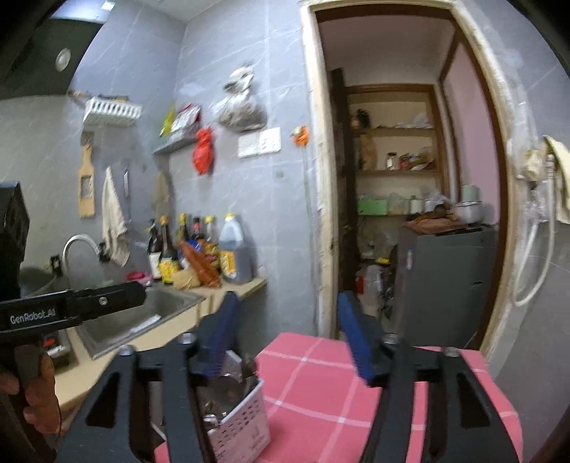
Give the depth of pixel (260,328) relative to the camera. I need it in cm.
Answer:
approx. 88.4cm
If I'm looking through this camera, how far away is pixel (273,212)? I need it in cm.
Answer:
approx. 76.4cm
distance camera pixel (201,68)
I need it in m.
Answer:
approx. 0.782m
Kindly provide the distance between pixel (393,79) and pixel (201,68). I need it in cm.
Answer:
approx. 161.3cm
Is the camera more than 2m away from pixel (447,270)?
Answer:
no
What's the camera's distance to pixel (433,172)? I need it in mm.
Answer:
approx. 1528mm
